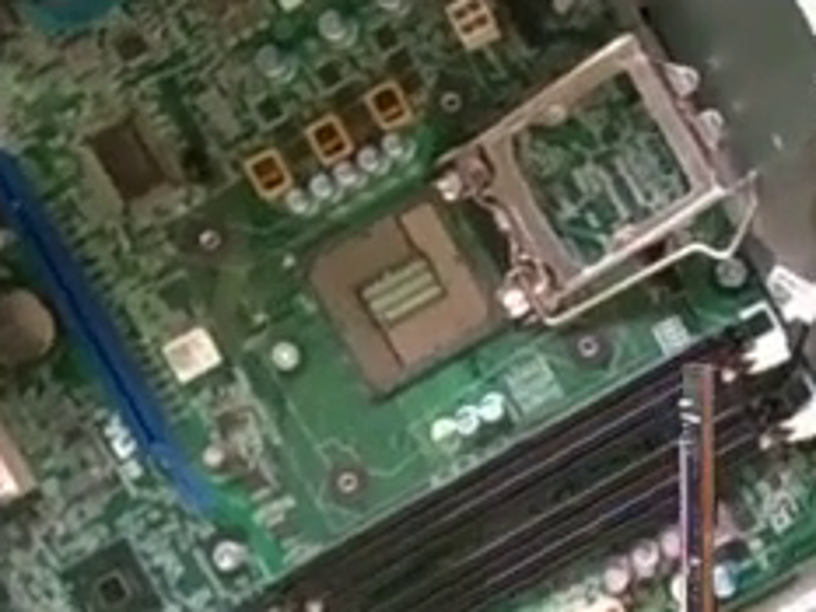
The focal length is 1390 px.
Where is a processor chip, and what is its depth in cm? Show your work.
Pixel: (400, 288)
Edges: (366, 228), (443, 358)
Span in pixels = √((443 − 366)² + (358 − 228)²) = 151 px
Real span ≈ 4.0 cm
Depth = focal length × real span ÷ span in pixels = 1390 × 4.0 ÷ 151 = 36.8 cm
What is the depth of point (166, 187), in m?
0.370
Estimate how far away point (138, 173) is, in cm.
36.9
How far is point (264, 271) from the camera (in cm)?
37.2
